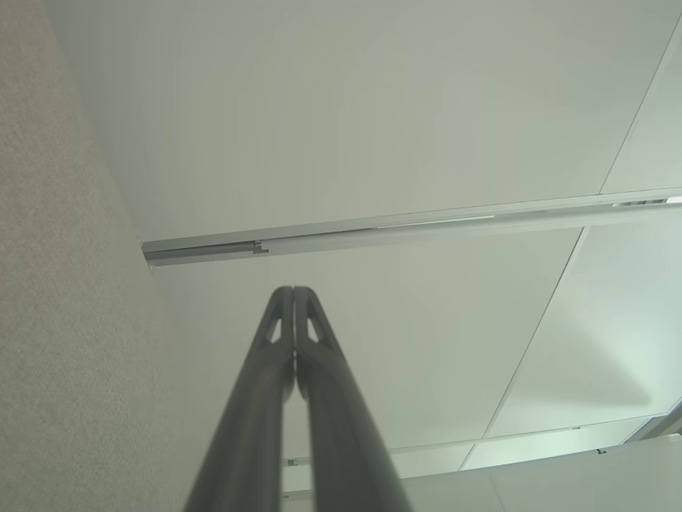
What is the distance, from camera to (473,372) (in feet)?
3.915

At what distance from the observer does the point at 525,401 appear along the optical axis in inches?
49.85

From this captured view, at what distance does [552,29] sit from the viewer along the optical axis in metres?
0.630

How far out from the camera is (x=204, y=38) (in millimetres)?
524

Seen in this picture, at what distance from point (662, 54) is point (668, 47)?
0.053 feet

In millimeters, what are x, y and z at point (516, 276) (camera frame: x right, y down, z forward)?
(461, 57, 976)

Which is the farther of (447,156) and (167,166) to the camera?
(447,156)

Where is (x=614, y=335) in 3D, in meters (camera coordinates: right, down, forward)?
(0.830, 0.243, 1.128)

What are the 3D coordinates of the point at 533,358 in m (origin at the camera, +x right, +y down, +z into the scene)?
(0.600, 0.324, 1.148)

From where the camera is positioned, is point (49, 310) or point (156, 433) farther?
point (156, 433)

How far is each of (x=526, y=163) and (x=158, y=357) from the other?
78.2cm

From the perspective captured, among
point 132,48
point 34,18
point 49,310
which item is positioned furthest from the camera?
point 132,48

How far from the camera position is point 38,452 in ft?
0.584

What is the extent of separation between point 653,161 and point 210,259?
100.0cm

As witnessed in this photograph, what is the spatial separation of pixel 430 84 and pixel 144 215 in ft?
1.932

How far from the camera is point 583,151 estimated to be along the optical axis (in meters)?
0.789

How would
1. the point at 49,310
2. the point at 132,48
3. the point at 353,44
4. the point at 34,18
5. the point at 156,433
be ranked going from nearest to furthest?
the point at 49,310, the point at 34,18, the point at 156,433, the point at 132,48, the point at 353,44

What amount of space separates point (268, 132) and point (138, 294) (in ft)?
1.285

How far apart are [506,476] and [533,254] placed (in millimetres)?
1010

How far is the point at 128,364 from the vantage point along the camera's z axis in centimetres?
30.8

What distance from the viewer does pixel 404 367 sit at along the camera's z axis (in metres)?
1.109

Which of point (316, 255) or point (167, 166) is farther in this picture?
point (316, 255)

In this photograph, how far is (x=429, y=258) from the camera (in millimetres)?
889
